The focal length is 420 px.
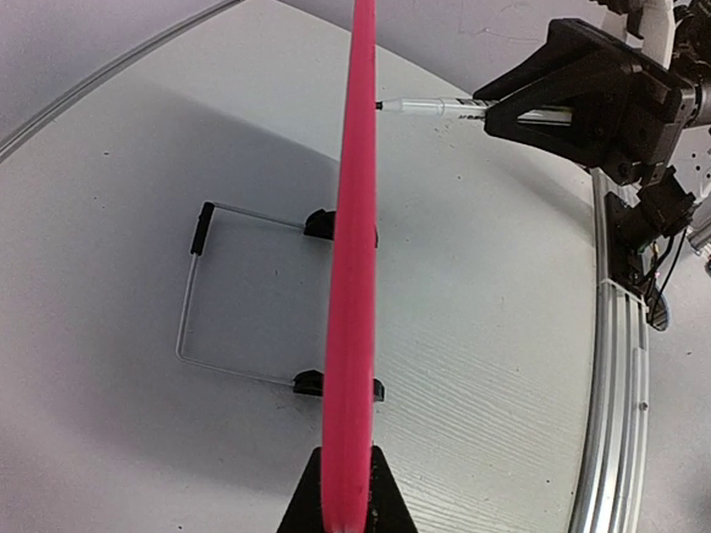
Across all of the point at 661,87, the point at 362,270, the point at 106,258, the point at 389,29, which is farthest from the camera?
the point at 389,29

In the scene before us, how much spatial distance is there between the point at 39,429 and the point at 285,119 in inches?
16.68

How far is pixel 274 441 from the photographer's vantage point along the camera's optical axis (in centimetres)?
30.0

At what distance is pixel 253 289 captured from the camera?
1.183 feet

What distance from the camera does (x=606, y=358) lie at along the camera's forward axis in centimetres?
44.1

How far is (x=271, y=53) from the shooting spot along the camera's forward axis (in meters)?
0.553

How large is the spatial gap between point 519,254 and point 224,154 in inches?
14.56

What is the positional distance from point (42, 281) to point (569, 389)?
54.3 centimetres

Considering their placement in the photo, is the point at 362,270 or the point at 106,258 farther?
the point at 106,258

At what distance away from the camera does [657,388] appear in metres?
0.450

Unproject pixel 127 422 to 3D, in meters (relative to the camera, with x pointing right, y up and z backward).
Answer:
(-0.173, -0.120, -0.270)

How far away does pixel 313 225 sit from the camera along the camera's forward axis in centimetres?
40.1

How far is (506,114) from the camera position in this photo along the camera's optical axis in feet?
0.606

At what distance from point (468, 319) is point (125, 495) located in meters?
0.353

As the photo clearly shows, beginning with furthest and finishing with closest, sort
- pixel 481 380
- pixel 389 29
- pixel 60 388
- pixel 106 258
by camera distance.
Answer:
1. pixel 389 29
2. pixel 481 380
3. pixel 106 258
4. pixel 60 388

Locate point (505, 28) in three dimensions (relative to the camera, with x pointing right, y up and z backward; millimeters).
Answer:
(247, 386, -574)

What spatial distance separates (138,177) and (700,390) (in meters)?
0.826

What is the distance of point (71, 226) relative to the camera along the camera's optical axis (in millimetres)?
328

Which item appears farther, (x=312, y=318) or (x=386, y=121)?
(x=386, y=121)

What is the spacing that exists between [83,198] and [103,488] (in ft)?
0.877

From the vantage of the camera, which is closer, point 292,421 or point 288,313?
point 292,421

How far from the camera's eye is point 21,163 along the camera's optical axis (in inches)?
13.30

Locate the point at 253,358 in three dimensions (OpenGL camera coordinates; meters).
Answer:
(-0.083, -0.076, -0.329)
